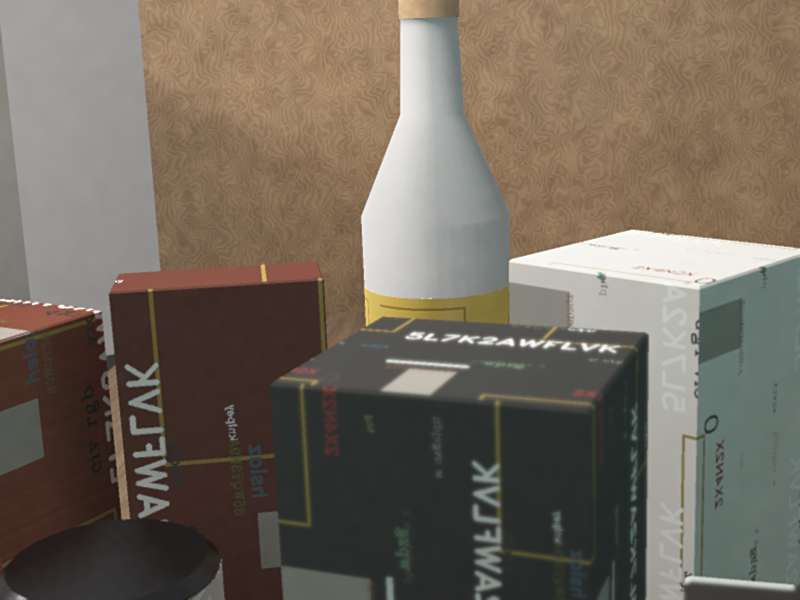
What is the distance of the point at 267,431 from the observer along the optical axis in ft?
1.615

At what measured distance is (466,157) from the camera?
58.0cm

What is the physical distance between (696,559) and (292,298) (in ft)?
0.622

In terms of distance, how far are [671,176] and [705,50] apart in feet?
0.401

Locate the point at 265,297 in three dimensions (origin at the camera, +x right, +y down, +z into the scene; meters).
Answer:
(-0.055, -0.001, 0.480)

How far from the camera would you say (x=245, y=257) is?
3.946ft

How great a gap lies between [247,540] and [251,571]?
1.4cm

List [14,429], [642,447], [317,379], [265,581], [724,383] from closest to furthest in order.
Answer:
[317,379] → [642,447] → [724,383] → [14,429] → [265,581]

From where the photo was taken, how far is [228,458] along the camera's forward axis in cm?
49.3

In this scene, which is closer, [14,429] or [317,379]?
[317,379]

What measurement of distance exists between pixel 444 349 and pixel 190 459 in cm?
22.9

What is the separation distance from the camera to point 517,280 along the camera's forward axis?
1.387 feet

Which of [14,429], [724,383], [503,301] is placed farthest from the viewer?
[503,301]

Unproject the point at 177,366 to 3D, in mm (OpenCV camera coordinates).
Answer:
(-91, 27, 481)

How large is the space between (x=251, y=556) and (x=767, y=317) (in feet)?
0.780

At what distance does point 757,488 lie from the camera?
1.358ft

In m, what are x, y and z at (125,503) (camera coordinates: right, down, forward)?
(-0.170, 0.126, 0.729)

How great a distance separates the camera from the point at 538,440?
24.7 cm

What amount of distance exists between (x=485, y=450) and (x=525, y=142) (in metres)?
0.922

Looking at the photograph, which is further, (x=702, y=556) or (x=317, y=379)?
(x=702, y=556)

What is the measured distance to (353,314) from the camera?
1193 millimetres

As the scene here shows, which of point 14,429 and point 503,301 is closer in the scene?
point 14,429

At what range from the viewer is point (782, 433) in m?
0.422
